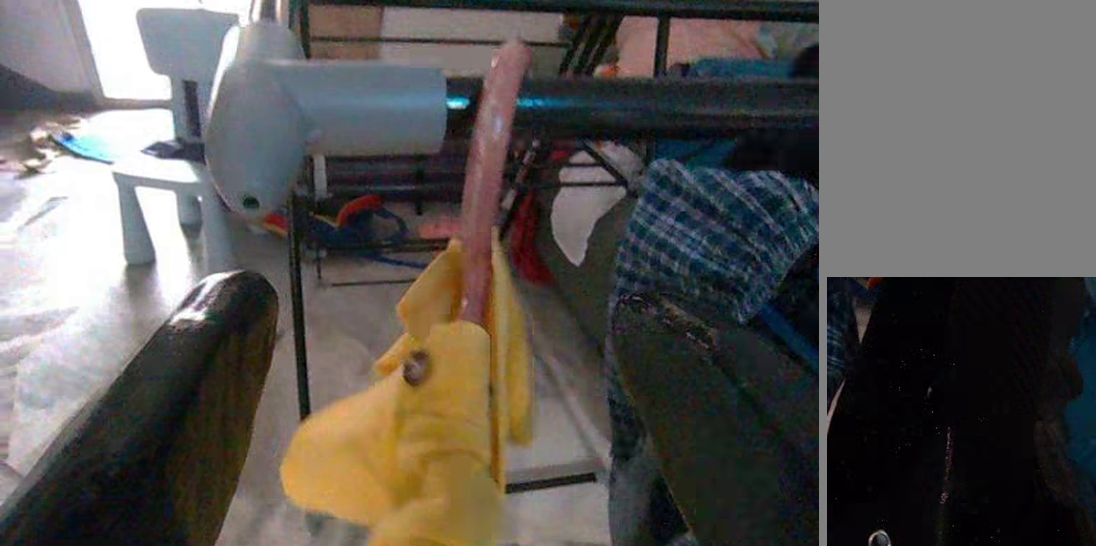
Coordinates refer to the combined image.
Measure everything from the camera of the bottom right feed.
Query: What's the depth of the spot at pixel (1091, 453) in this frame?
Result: 42.4 centimeters
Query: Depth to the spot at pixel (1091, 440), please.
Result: 42.6 centimeters
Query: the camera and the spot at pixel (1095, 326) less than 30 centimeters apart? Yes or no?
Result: No
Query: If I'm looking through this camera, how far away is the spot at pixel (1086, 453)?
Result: 43.6 centimeters
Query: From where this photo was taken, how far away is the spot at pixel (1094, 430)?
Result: 42.1 centimeters
